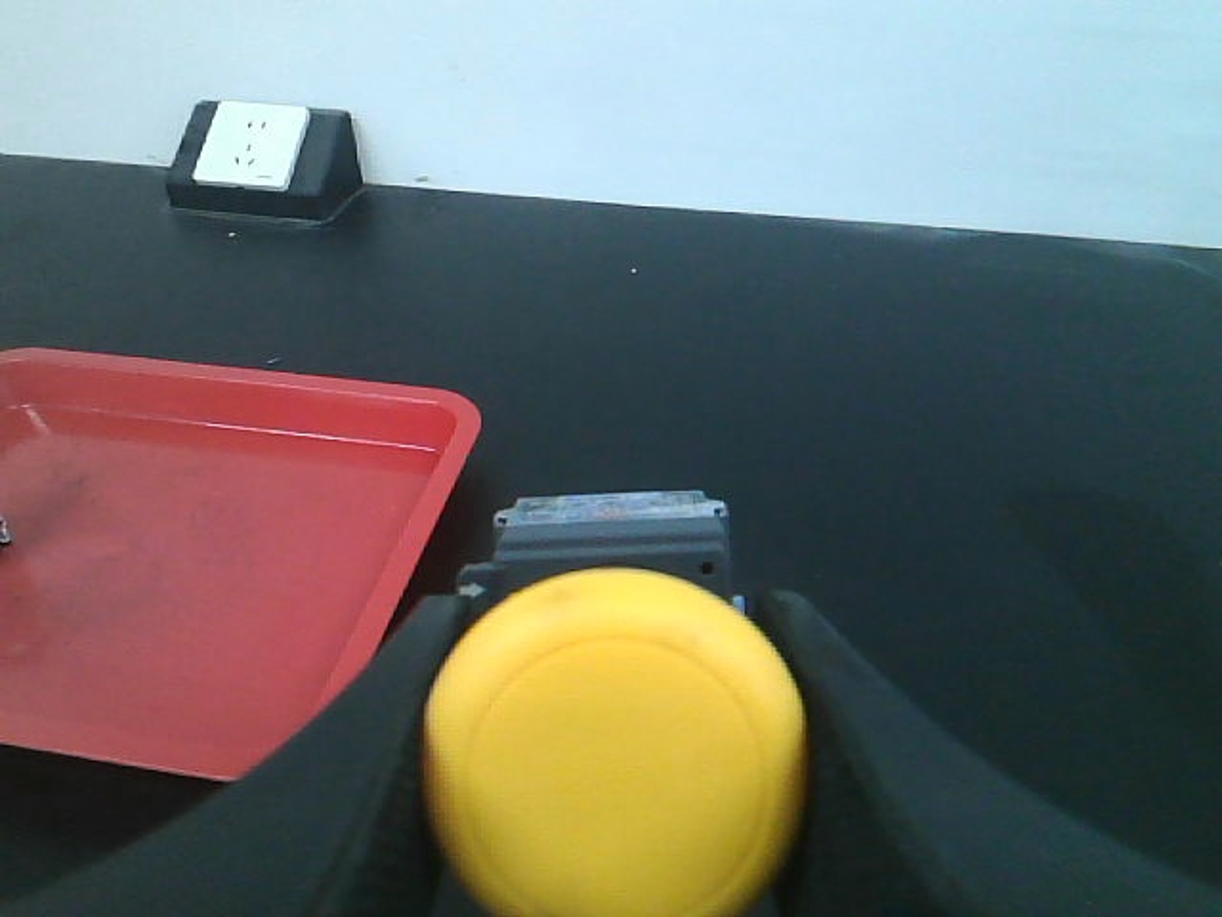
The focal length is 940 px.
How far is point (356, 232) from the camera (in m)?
0.815
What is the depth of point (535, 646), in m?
0.091
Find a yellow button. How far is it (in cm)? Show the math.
Pixel: (617, 725)
Edge pixels: (426, 743), (804, 743)
Size in the image = 804 - 426 = 378 px
Actual size ≈ 3.6 cm
Distance from the camera = focal length × actual size / size in the image = 940 × 3.6 / 378 = 9.0 cm
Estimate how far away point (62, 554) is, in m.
0.495
